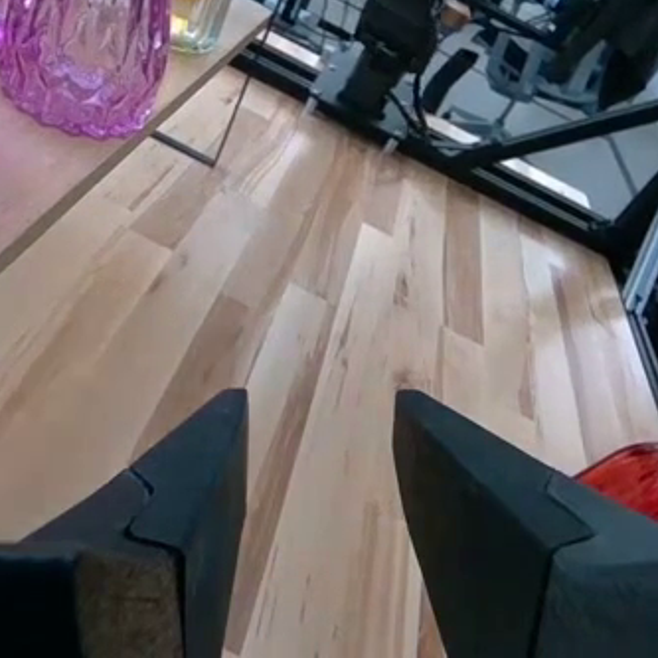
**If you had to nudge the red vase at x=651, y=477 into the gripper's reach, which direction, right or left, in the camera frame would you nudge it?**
left

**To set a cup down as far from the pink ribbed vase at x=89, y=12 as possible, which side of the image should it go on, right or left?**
right

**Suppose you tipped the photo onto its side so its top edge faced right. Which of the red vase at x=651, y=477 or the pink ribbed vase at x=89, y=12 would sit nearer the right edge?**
the pink ribbed vase

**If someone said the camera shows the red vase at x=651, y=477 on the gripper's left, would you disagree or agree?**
disagree

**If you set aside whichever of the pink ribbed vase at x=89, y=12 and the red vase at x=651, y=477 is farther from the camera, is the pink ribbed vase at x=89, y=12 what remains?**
yes

